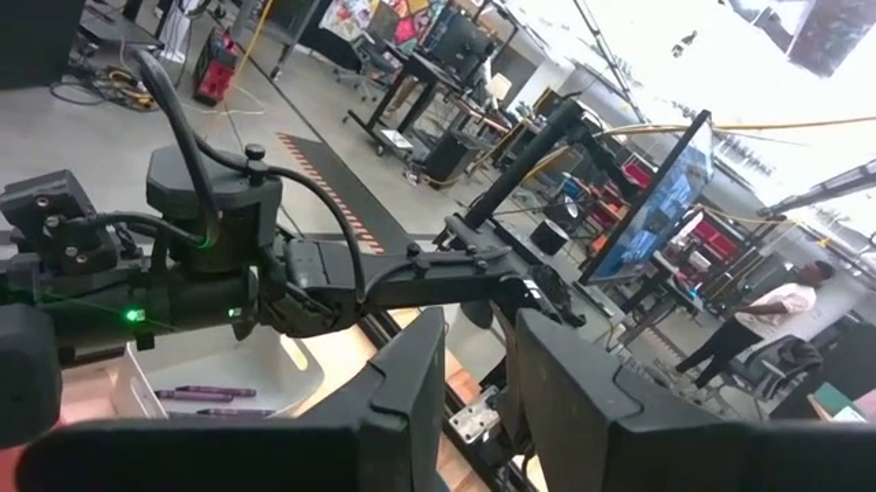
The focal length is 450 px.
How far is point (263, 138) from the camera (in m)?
3.165
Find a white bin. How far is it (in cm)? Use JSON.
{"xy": [266, 362], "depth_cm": 60.3}
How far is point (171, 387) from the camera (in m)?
0.507
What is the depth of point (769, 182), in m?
4.455
